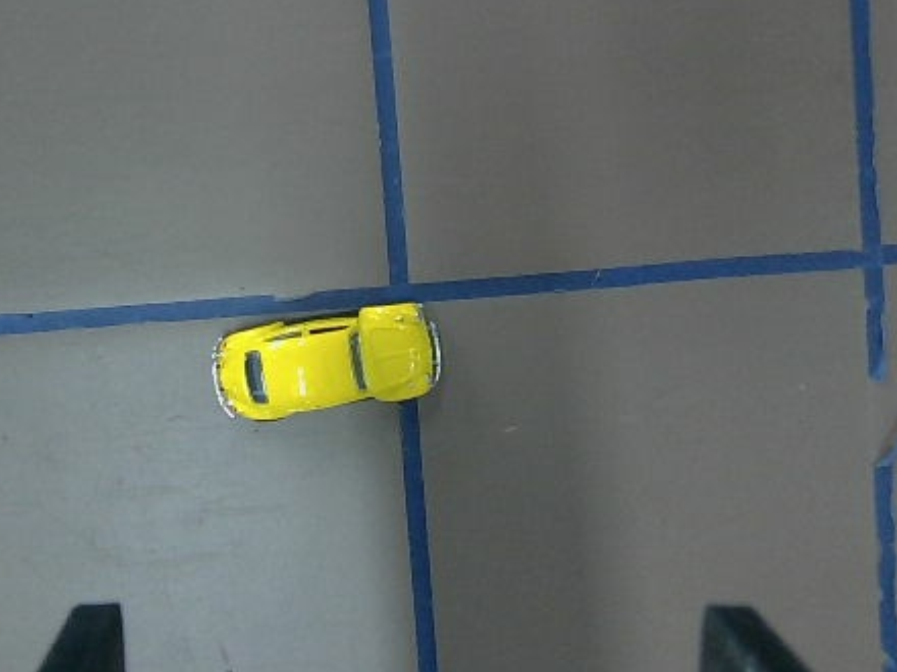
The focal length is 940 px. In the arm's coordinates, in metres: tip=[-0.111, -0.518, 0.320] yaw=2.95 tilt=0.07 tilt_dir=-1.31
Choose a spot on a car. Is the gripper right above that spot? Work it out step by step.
Car: pixel (327, 363)
Spot straight below the gripper: (375, 379)
Gap right in the image ≈ -0.023 m
Gap up in the image ≈ 0.009 m
Image right, in the arm's axes = (cos(yaw), sin(yaw)) = (cos(2.95), sin(2.95)) = (-0.982, 0.190)
Image up, in the arm's axes = (-sin(yaw), cos(yaw)) = (-0.190, -0.982)
Move = gap right × image right + gap up × image up = -0.023 × (-0.982, 0.190) + 0.009 × (-0.190, -0.982) = (0.021, -0.013) m
Target = tip + move = (-0.111, -0.518) + (0.021, -0.013) = (-0.090, -0.531) m
Distance to move = √(0.021² + (-0.013)²) = 0.025 m
Lined up (within 0.02 m)? 0.025 ≥ 0.02, so no
